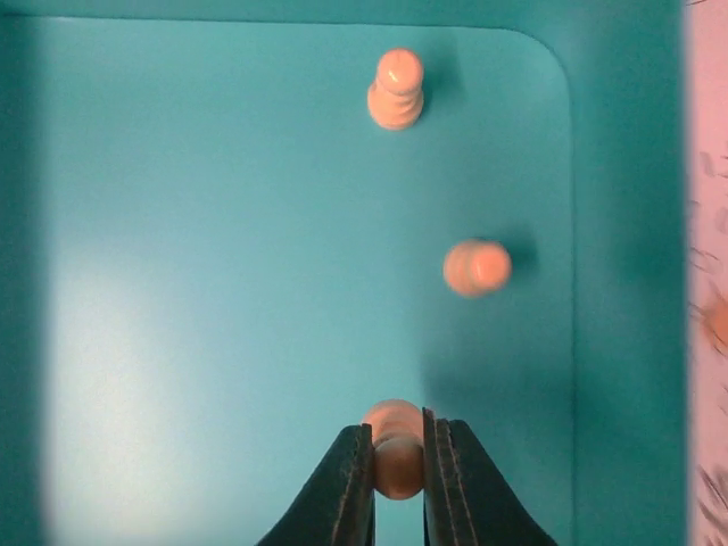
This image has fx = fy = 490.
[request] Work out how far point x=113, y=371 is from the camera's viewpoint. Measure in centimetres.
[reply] About 14.4 cm from the camera.
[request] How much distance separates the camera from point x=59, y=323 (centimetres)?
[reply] Around 14.4 cm.
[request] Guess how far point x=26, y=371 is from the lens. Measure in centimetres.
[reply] It's roughly 14.4 cm from the lens.
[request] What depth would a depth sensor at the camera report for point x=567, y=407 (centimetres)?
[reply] 14.4 cm from the camera.
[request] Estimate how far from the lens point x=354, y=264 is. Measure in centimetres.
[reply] Estimated at 14.5 cm.
